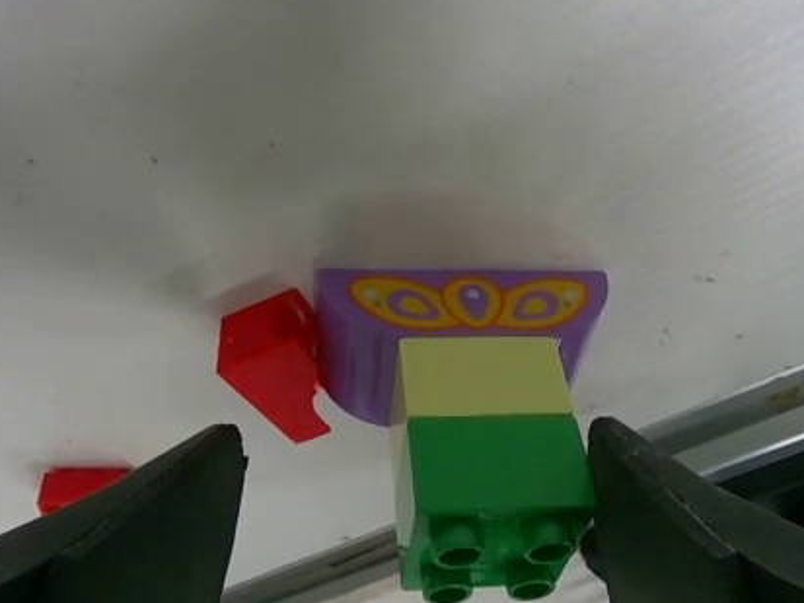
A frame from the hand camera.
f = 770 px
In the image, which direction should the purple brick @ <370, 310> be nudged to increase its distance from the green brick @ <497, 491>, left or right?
left
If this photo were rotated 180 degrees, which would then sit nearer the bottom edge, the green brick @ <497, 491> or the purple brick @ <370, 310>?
the purple brick
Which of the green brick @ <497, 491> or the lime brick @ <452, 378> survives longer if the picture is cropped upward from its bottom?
the lime brick
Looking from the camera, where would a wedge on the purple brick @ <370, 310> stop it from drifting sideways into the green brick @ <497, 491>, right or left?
right
